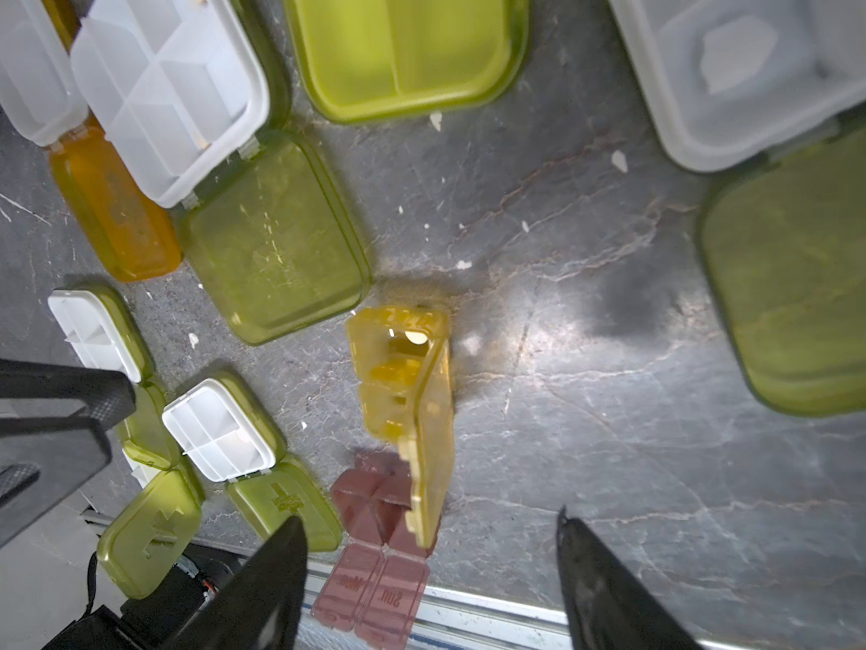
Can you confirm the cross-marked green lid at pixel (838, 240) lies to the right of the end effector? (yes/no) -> Yes
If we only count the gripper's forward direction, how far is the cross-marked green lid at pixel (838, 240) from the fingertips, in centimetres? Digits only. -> 3.2
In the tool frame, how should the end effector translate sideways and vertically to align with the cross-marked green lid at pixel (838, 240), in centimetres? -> 10.3 right; 6.4 up
